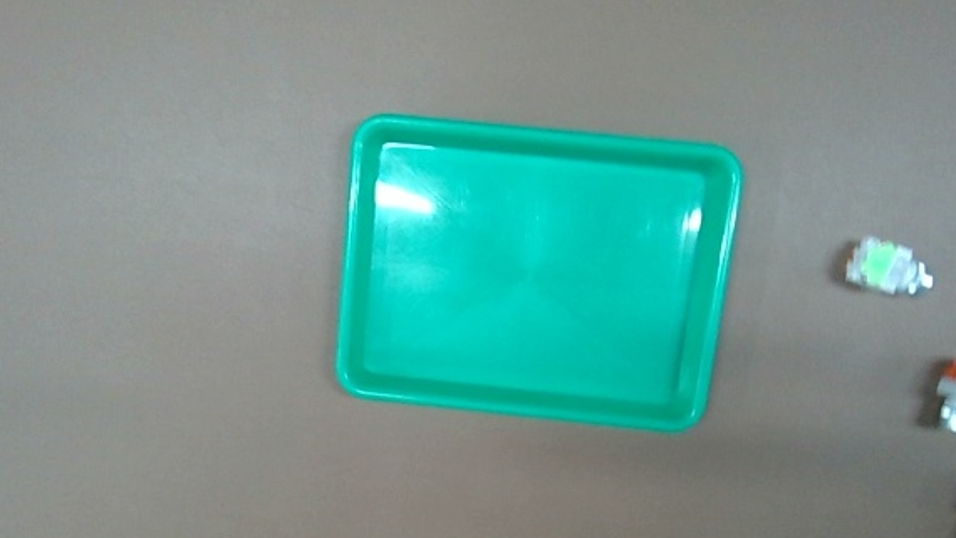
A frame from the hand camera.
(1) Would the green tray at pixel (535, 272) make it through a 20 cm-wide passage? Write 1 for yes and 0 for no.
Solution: 0
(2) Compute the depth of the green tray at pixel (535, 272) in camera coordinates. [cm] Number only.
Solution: 59.5
